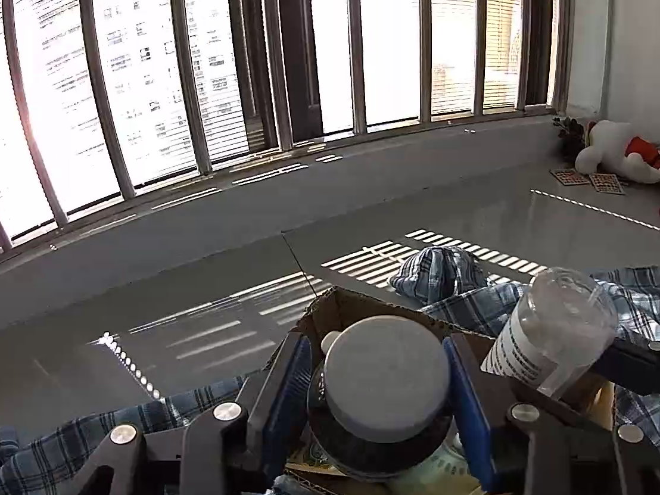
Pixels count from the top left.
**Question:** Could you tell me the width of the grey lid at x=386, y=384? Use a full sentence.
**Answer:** A gripper closing on the grey lid at x=386, y=384 needs an opening of about 3.6cm.

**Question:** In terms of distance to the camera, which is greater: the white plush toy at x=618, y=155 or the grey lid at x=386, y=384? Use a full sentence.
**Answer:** Between the white plush toy at x=618, y=155 and the grey lid at x=386, y=384, the object deeper in the scene is the white plush toy.

